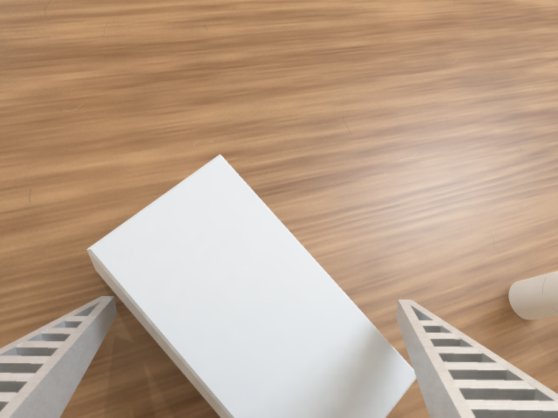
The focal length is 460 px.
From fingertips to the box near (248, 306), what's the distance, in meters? 0.011 m
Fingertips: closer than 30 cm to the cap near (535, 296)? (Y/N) Y
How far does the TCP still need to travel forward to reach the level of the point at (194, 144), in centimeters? 5.1 cm
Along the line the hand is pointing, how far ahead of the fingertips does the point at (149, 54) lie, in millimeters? 70 mm
